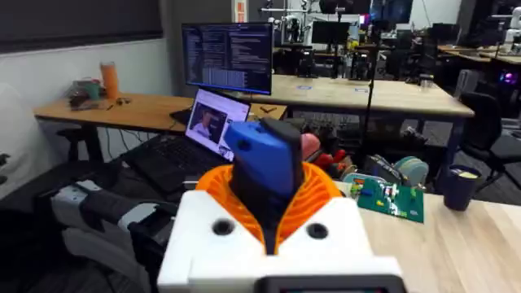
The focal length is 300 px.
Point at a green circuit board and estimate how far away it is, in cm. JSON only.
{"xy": [402, 204], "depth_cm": 77.8}
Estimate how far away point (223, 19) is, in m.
2.964
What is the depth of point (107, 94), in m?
2.113
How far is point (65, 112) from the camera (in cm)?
180.5
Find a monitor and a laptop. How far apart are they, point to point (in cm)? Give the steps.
Monitor: at (226, 48), depth ≈ 159.2 cm
Laptop: at (172, 158), depth ≈ 101.9 cm
Difference in the image plane ≈ 56.9 cm
Depth difference = 159.2 − 101.9 = 57.3 cm
Distance = √(difference in the image plane² + depth difference²) = √(56.9² + 57.3²) = 80.8 cm
